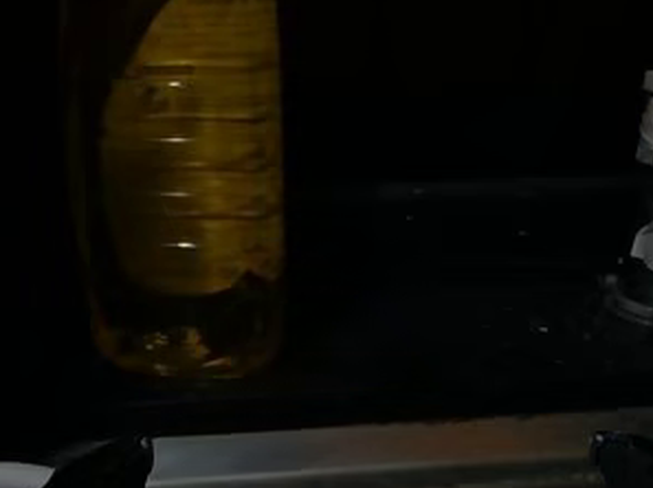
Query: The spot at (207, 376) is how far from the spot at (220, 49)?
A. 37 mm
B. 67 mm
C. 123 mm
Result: C
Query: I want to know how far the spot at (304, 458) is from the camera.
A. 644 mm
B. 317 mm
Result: B
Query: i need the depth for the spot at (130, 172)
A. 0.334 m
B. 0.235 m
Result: A
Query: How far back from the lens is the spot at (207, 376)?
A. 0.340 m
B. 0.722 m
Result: A
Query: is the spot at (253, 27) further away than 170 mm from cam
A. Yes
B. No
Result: A
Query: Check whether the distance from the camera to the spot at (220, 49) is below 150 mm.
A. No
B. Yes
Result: A
